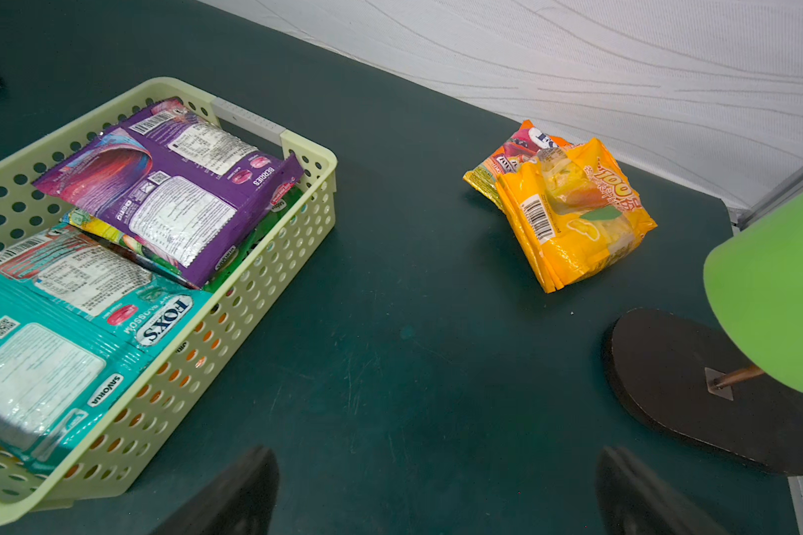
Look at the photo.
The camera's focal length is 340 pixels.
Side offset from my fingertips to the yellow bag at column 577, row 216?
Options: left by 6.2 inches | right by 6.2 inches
right by 6.2 inches
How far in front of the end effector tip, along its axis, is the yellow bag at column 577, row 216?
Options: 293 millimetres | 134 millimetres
293 millimetres
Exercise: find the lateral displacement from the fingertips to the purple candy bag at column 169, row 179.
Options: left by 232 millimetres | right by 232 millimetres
left by 232 millimetres
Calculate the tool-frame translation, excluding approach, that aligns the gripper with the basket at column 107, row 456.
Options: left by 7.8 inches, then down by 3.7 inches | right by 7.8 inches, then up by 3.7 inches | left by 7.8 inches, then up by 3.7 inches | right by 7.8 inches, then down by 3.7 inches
left by 7.8 inches, then down by 3.7 inches
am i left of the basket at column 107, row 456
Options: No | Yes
No
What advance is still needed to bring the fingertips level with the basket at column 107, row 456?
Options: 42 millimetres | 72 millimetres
72 millimetres
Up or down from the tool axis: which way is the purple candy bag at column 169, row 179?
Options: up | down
up
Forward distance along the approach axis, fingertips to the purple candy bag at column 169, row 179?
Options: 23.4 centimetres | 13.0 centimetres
23.4 centimetres
